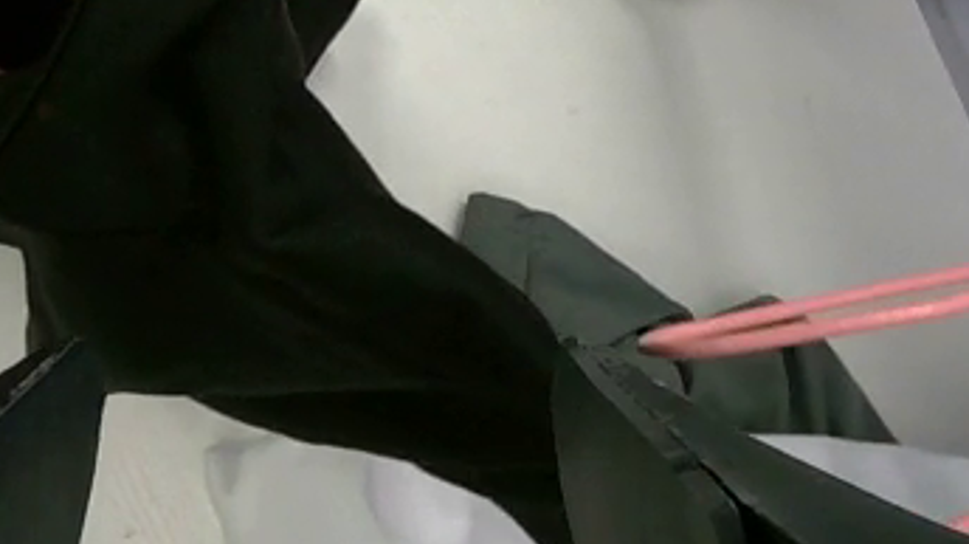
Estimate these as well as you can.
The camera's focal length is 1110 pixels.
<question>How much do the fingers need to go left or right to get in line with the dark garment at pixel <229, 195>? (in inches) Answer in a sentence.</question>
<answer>Taken left-right from the claw, the dark garment at pixel <229, 195> is located 0.5in to the left.</answer>
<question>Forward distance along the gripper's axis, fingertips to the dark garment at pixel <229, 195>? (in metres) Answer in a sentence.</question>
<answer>Along the gripper's pointing direction, the dark garment at pixel <229, 195> lies ahead of the fingertips by 0.021m.</answer>
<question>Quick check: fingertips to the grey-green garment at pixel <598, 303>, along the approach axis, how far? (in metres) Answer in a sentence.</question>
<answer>The grey-green garment at pixel <598, 303> lies ahead of the gripper tips, along the gripper axis, by 0.200m.</answer>
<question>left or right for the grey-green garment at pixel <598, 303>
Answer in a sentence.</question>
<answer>To bring the tool in line with the grey-green garment at pixel <598, 303>, nudge it right.</answer>
